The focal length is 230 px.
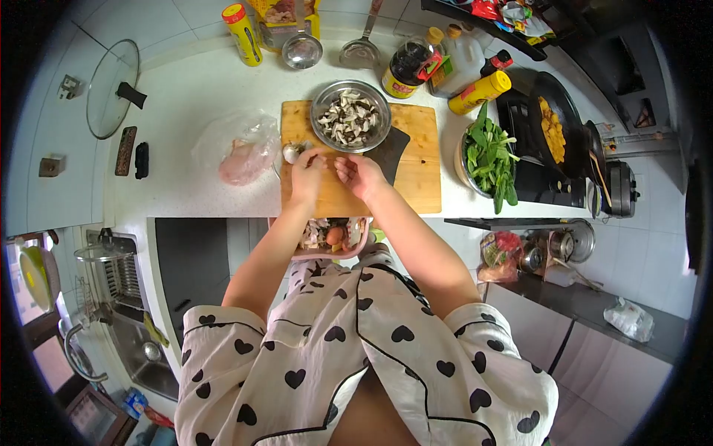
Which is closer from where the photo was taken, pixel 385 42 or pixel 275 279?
pixel 275 279

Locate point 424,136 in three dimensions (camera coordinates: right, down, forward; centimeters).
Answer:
(19.5, -21.3, 55.7)

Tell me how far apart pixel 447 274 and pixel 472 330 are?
0.334ft

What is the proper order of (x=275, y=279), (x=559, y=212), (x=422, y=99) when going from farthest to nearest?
(x=559, y=212) → (x=422, y=99) → (x=275, y=279)

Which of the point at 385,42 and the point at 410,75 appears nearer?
the point at 410,75

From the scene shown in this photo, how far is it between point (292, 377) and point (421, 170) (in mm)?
534

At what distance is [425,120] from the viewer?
0.555 meters

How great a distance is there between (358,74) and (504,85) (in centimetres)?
38.5

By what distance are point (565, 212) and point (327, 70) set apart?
1383 mm

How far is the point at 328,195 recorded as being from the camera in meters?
0.534

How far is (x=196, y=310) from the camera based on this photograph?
0.238 meters

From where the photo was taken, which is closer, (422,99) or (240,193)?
(240,193)

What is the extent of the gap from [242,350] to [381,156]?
499 millimetres

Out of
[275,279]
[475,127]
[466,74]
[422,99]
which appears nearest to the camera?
[275,279]

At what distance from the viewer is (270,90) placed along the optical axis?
0.515 meters

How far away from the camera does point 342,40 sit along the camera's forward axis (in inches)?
19.96

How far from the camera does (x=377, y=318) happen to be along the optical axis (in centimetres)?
24.2

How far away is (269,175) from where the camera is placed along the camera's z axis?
524 millimetres

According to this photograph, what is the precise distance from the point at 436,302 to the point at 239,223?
1227mm

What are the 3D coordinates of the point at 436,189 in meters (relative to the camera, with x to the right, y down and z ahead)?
(0.225, -0.073, 0.574)

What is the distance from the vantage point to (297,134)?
1.698 feet

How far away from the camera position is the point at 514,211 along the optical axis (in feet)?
2.748

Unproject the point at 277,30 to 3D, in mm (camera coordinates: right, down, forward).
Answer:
(-176, -442, 386)
